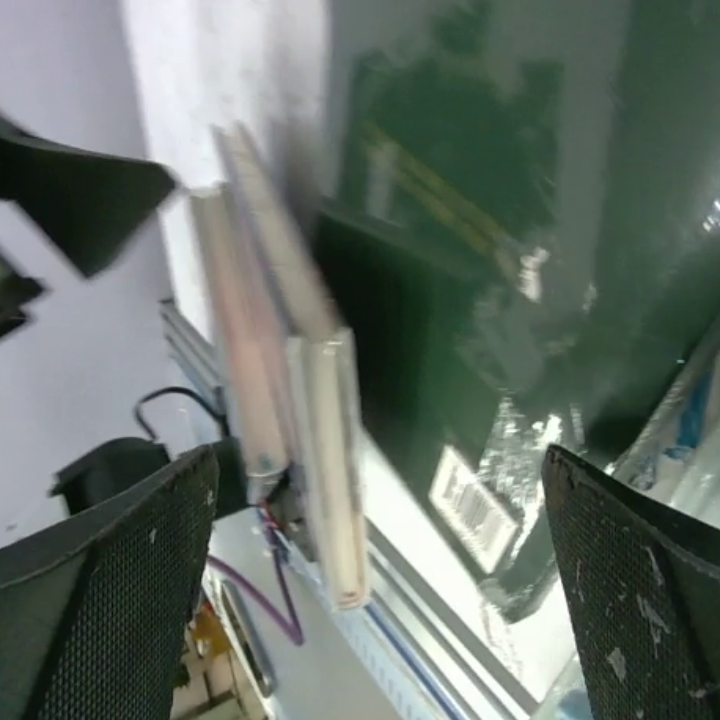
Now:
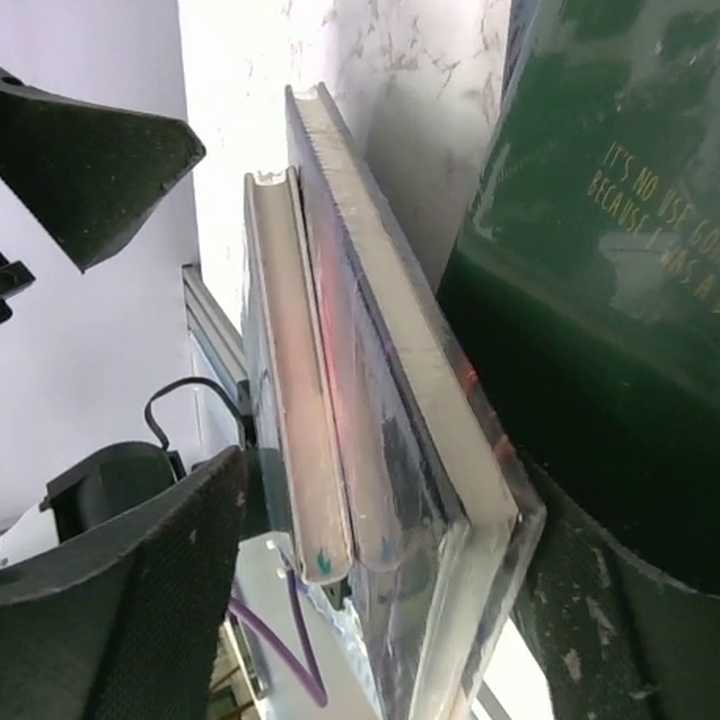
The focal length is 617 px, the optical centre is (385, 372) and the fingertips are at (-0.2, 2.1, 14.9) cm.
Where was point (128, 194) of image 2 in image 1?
[120, 218]
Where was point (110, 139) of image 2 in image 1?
[105, 178]
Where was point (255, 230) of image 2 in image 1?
[200, 235]
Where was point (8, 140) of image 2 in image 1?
[24, 181]
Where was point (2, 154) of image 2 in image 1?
[19, 192]
